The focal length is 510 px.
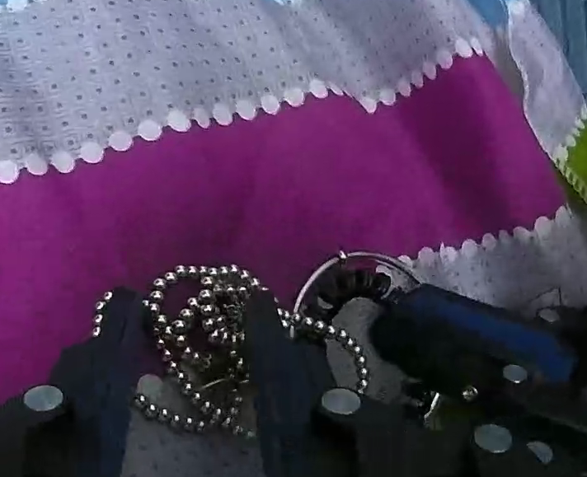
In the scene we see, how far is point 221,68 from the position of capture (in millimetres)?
152

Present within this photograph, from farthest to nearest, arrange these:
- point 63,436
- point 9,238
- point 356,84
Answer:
point 356,84 → point 9,238 → point 63,436

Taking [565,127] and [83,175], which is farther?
[565,127]

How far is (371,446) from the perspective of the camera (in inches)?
2.94

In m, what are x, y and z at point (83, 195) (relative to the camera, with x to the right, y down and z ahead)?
(-0.055, -0.011, 0.125)

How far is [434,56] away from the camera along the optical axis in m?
0.168

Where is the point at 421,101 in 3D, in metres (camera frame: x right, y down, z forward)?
(0.049, -0.049, 0.180)

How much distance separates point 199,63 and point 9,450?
12.2 centimetres

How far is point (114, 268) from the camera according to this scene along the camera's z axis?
0.404ft

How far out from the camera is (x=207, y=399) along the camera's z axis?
4.79 inches

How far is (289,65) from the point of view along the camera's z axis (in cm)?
16.6

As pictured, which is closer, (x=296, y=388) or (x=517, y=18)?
(x=296, y=388)

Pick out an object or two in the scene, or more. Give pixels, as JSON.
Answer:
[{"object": "silver bead chain", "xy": [206, 327]}, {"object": "silver ring", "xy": [338, 269]}]

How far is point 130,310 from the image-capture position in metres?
0.106

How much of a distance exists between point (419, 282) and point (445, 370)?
42 millimetres

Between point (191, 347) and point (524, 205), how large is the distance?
12.0 cm

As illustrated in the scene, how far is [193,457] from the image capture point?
0.115 meters

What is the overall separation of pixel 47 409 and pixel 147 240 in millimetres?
63
